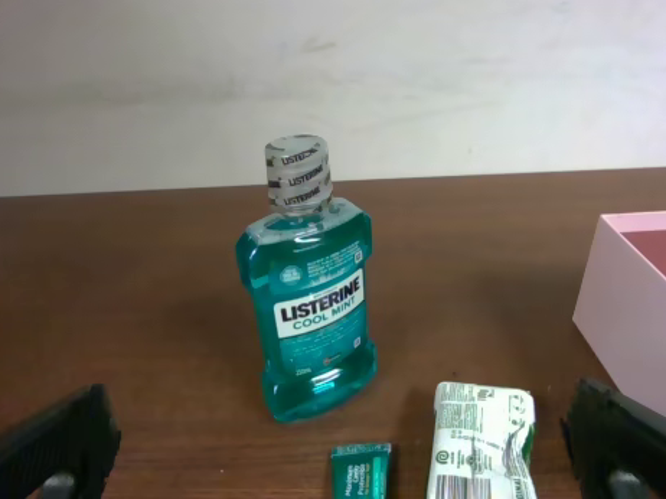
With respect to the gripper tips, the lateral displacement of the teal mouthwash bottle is 19 mm left.
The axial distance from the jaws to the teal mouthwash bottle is 142 mm.
